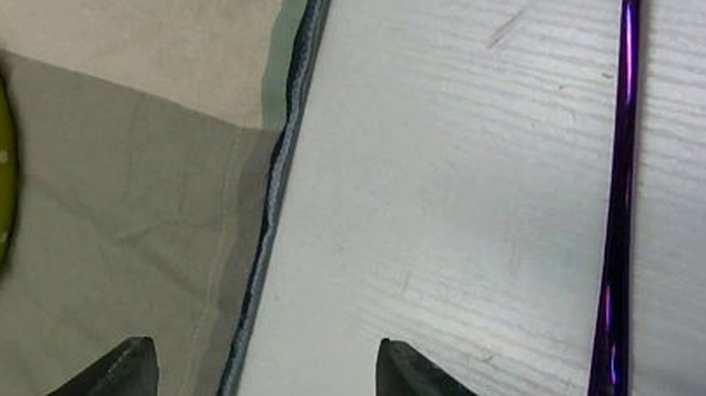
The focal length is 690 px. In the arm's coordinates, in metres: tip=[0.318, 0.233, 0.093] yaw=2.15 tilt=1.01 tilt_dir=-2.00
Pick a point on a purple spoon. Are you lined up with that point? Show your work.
Purple spoon: at (622, 102)
Spot straight below the gripper: (451, 308)
Offset right in the picture ≈ 0.050 m
Offset up in the picture ≈ 0.058 m
Picture right, in the arm's axes = (cos(yaw), sin(yaw)) = (cos(2.15), sin(2.15)) = (-0.547, 0.837)
Picture up, in the arm's axes = (-sin(yaw), cos(yaw)) = (-0.837, -0.547)
Move = offset right × picture right + offset up × picture up = 0.050 × (-0.547, 0.837) + 0.058 × (-0.837, -0.547) = (-0.076, 0.010) m
New position = tip + move = (0.318, 0.233) + (-0.076, 0.010) = (0.242, 0.243) m
Distance to move = √((-0.076)² + 0.010²) = 0.077 m
Lined up (within 0.02 m)? 0.077 ≥ 0.02, so no
